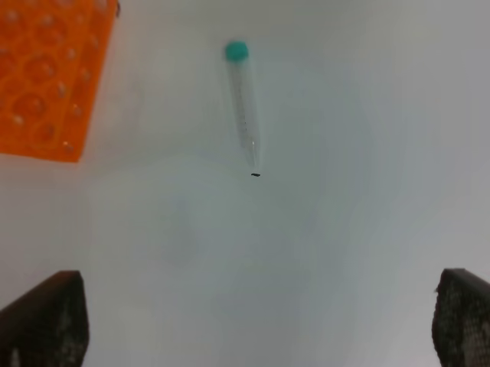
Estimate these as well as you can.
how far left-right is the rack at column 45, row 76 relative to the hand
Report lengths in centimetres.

17cm to the left

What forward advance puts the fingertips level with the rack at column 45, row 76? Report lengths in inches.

12in

